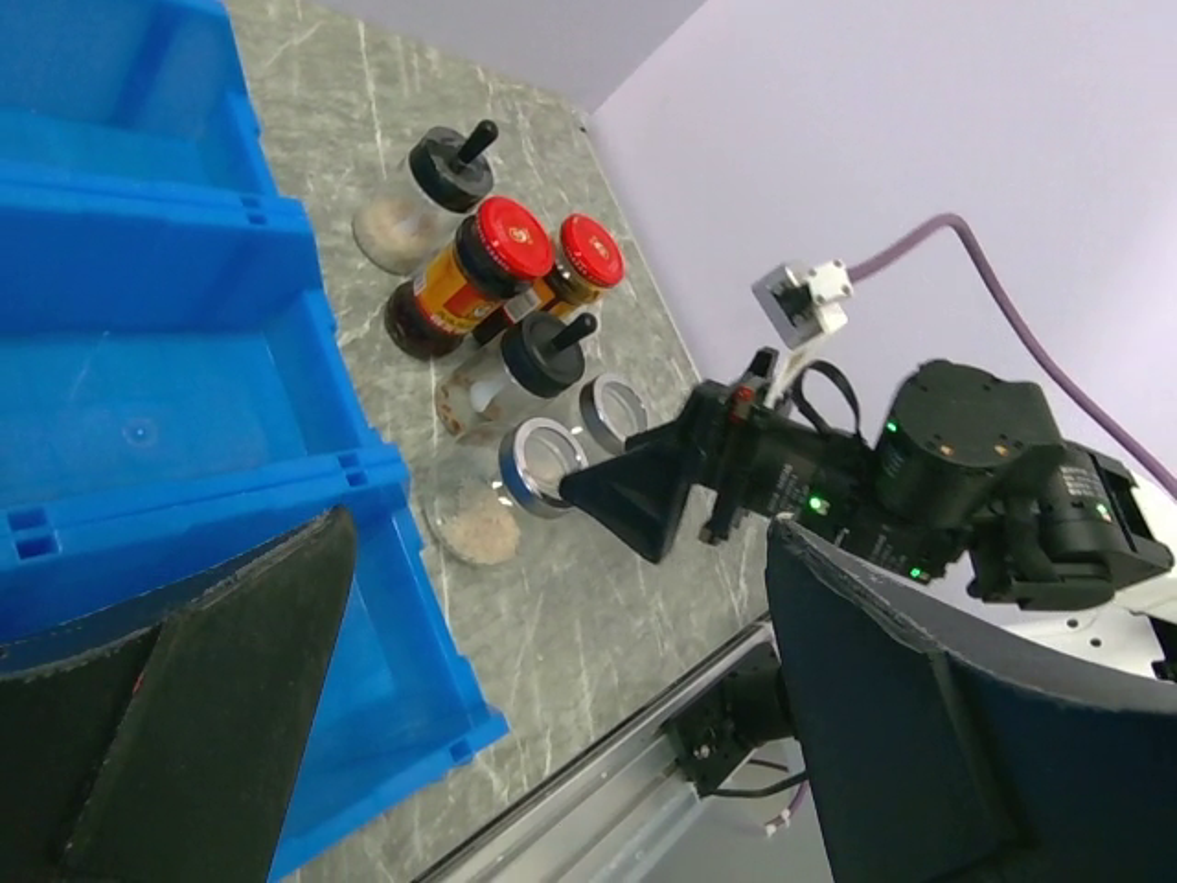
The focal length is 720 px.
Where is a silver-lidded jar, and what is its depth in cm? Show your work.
Pixel: (471, 492)
Edge pixels: (443, 548), (564, 427)
Size in pixels = sqrt((564 - 443)^2 + (548 - 427)^2) = 171 px
Actual size: about 12.7 cm
Depth = focal length * actual size / size in pixels = 720 * 12.7 / 171 = 53.5 cm
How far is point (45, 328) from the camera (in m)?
0.382
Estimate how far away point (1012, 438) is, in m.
0.304
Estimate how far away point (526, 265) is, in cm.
50.1
